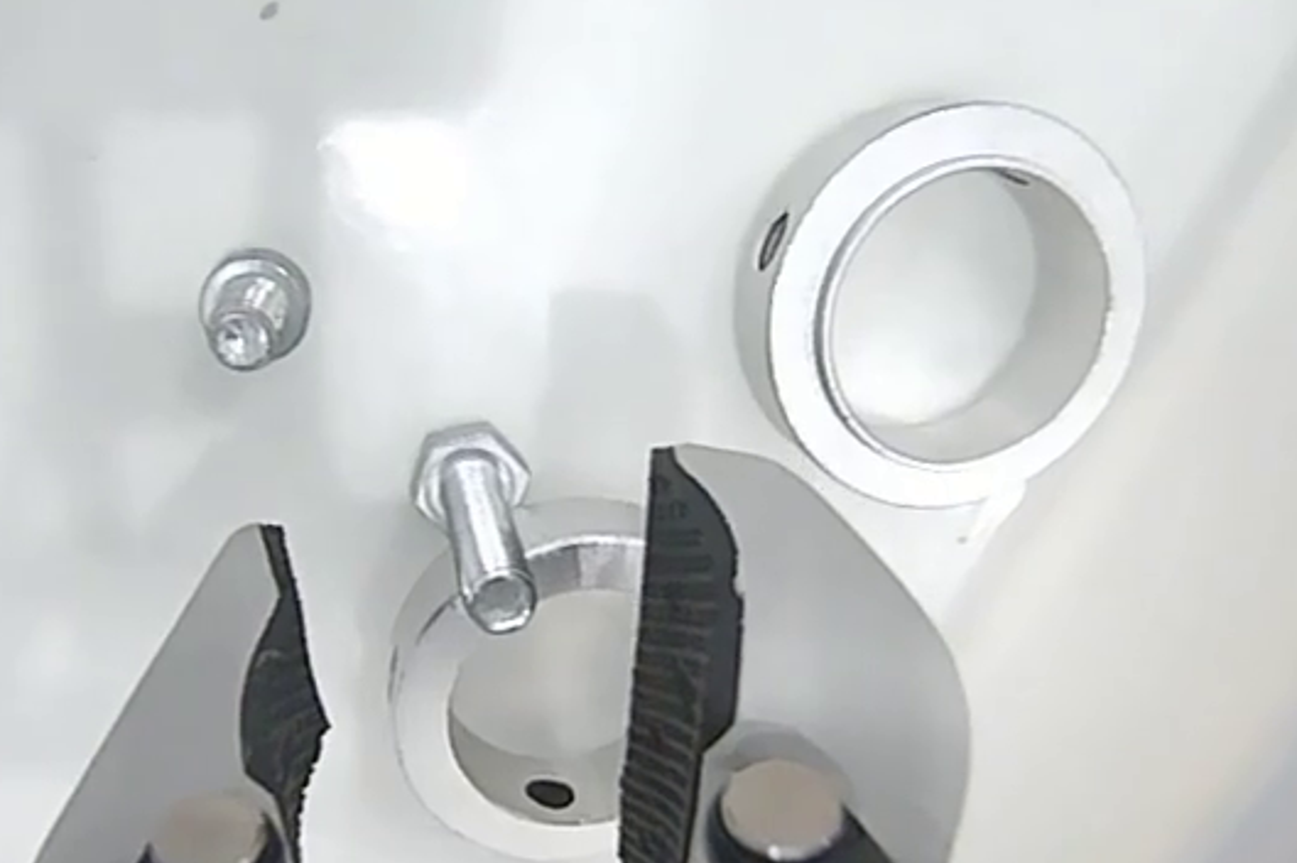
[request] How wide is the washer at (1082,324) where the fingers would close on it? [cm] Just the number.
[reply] 5.2
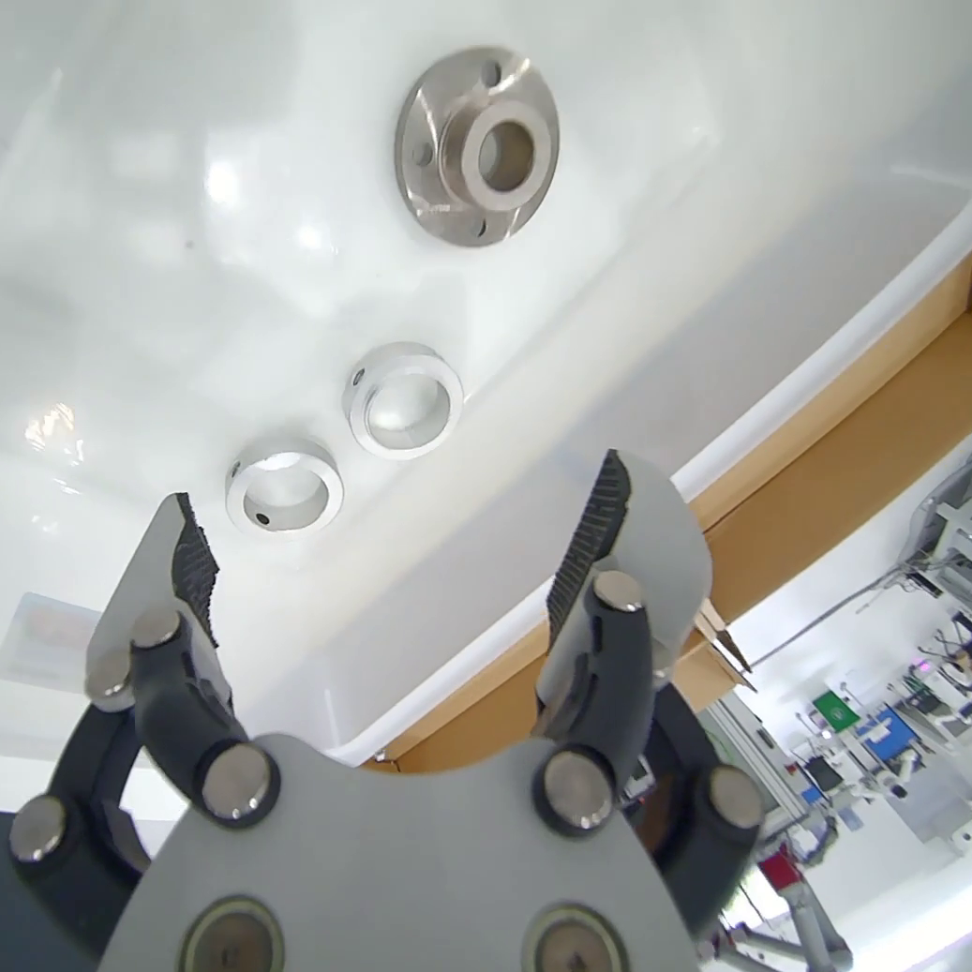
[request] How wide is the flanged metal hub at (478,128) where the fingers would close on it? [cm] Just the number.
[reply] 4.9
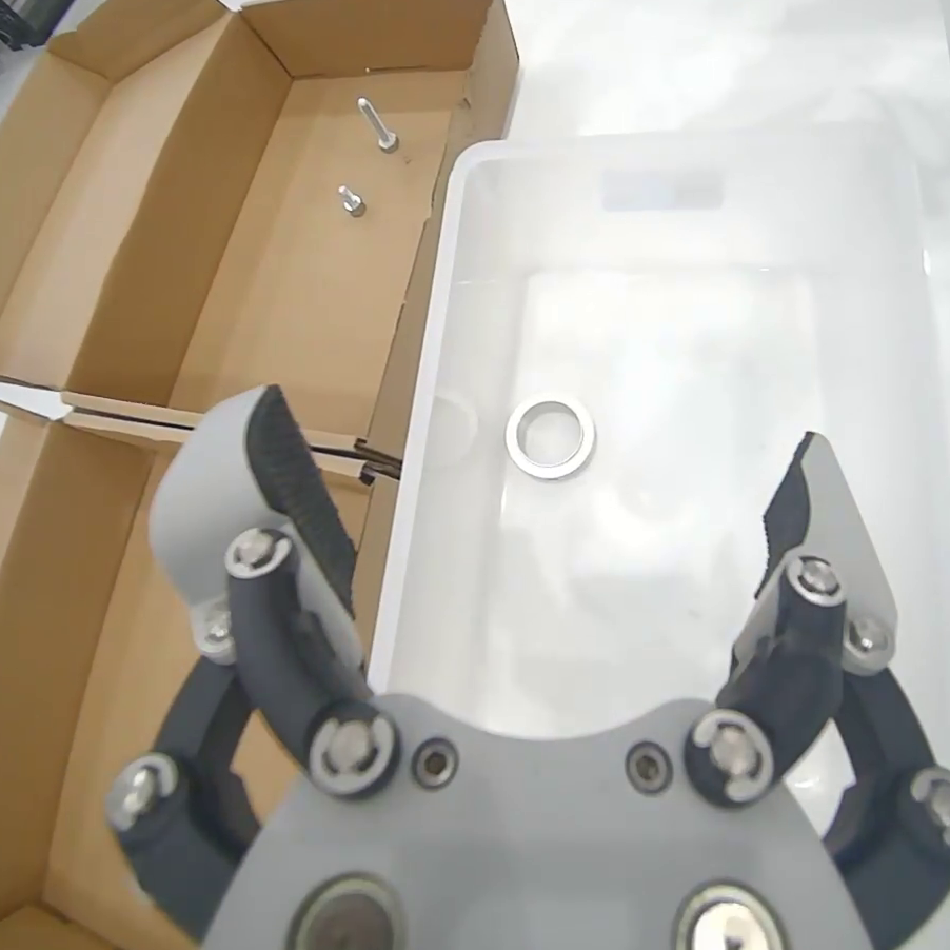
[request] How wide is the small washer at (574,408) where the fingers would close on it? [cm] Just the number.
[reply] 5.0
